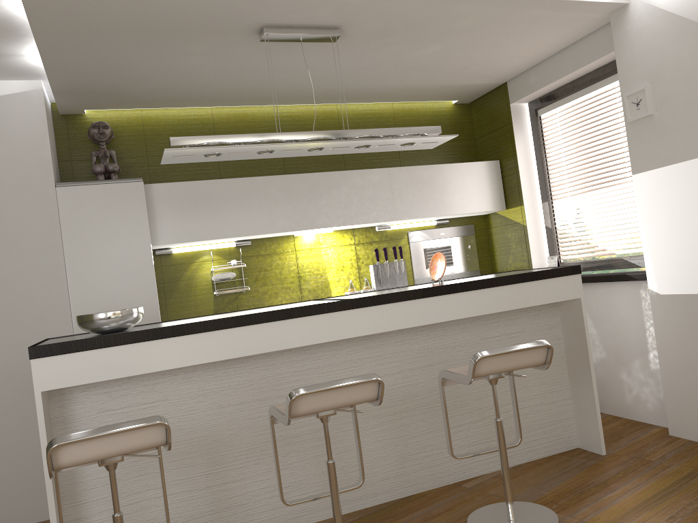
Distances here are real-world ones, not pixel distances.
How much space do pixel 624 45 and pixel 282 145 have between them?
2.24 meters

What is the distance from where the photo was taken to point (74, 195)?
3901mm

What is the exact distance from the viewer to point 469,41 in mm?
3965

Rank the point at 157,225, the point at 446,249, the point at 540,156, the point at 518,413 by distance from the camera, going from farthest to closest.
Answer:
the point at 446,249 → the point at 540,156 → the point at 157,225 → the point at 518,413

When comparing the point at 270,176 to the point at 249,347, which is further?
the point at 270,176

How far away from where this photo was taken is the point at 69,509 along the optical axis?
275cm

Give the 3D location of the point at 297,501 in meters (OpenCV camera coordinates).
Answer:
(-0.23, 1.06, 2.67)

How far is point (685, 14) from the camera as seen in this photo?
3.34m

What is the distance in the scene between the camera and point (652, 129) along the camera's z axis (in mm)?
3621

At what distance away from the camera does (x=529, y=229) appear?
5.02m

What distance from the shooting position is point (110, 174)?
414 centimetres

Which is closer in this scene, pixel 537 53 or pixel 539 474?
pixel 539 474

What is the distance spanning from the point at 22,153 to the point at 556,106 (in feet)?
12.6

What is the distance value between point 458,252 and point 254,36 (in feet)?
9.04

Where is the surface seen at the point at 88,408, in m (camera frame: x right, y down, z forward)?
(-1.21, 0.69, 2.81)

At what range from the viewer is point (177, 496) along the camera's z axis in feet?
9.58

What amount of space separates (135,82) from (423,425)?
279 cm

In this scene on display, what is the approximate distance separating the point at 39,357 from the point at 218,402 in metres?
0.86

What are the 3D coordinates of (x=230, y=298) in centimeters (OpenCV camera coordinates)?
(-92, 29, 467)

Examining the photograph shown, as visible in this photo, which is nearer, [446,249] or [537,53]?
[537,53]

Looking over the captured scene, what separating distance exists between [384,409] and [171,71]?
2.44 m

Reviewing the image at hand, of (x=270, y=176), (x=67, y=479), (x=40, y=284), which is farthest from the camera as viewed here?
(x=270, y=176)

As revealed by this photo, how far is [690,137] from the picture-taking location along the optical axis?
3.40 m
